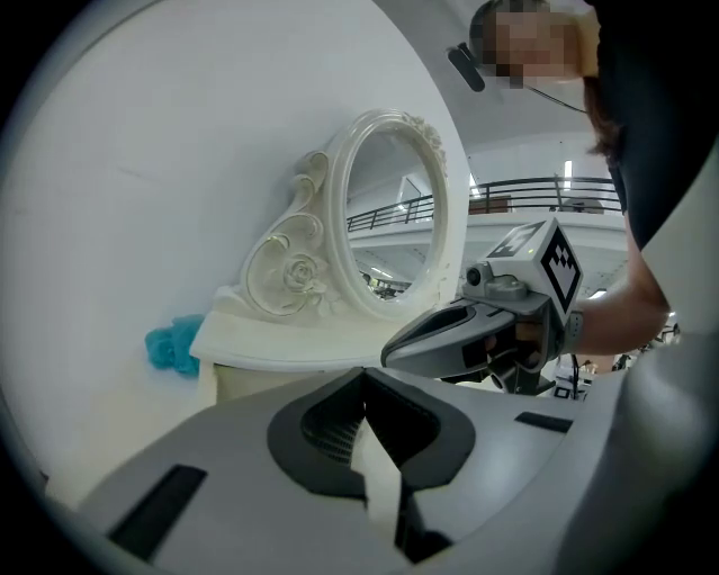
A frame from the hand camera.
the surface at (223,325) vs the surface at (448,180) nearer camera	surface at (223,325)
camera depth of the surface at (438,133) (cm)	46.6
distance camera to the surface at (473,158) (cm)	315.2
the surface at (409,320) distance from lens (cm)	52.6
